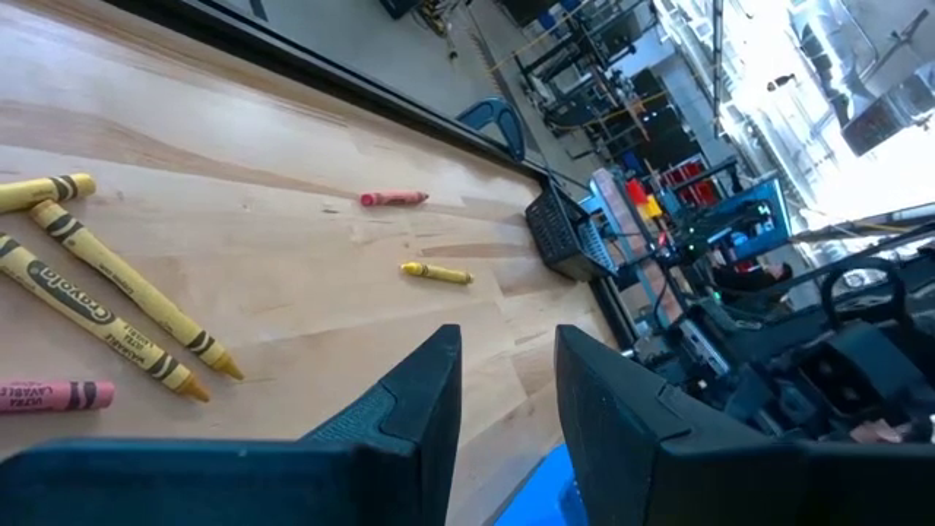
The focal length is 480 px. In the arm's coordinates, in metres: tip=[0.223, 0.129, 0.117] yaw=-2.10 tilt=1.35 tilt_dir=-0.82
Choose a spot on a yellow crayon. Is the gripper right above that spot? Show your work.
Yellow crayon: pixel (69, 233)
Going straight down, the gripper lands at: (195, 504)
Error right in the picture ≈ -0.085 m
Error up in the picture ≈ 0.063 m
Picture right, in the arm's axes = (cos(yaw), sin(yaw)) = (cos(-2.10), sin(-2.10)) = (-0.505, -0.863)
Picture up, in the arm's axes = (-sin(yaw), cos(yaw)) = (0.863, -0.505)
Move = error right × picture right + error up × picture up = -0.085 × (-0.505, -0.863) + 0.063 × (0.863, -0.505) = (0.097, 0.042) m
New position = tip + move = (0.223, 0.129) + (0.097, 0.042) = (0.320, 0.171) m
Distance to move = √(0.097² + 0.042²) = 0.106 m
Lined up (within 0.02 m)? 0.106 ≥ 0.02, so no
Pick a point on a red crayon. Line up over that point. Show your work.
Red crayon: pixel (382, 197)
Going straight down, the gripper lands at: (195, 504)
Error right in the picture ≈ 0.034 m
Error up in the picture ≈ 0.232 m
Picture right, in the arm's axes = (cos(yaw), sin(yaw)) = (cos(-2.10), sin(-2.10)) = (-0.505, -0.863)
Picture up, in the arm's axes = (-sin(yaw), cos(yaw)) = (0.863, -0.505)
Move = error right × picture right + error up × picture up = 0.034 × (-0.505, -0.863) + 0.232 × (0.863, -0.505) = (0.183, -0.147) m
New position = tip + move = (0.223, 0.129) + (0.183, -0.147) = (0.406, -0.018) m
Distance to move = √(0.183² + (-0.147)²) = 0.235 m
Lined up already (within 0.02 m)? 0.235 ≥ 0.02, so no
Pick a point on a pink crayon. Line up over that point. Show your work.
Pink crayon: pixel (24, 395)
Going straight down, the gripper lands at: (195, 504)
Error right in the picture ≈ -0.064 m
Error up in the picture ≈ 0.008 m
Picture right, in the arm's axes = (cos(yaw), sin(yaw)) = (cos(-2.10), sin(-2.10)) = (-0.505, -0.863)
Picture up, in the arm's axes = (-sin(yaw), cos(yaw)) = (0.863, -0.505)
Move = error right × picture right + error up × picture up = -0.064 × (-0.505, -0.863) + 0.008 × (0.863, -0.505) = (0.039, 0.051) m
New position = tip + move = (0.223, 0.129) + (0.039, 0.051) = (0.262, 0.180) m
Distance to move = √(0.039² + 0.051²) = 0.064 m
Lined up already (within 0.02 m)? 0.064 ≥ 0.02, so no
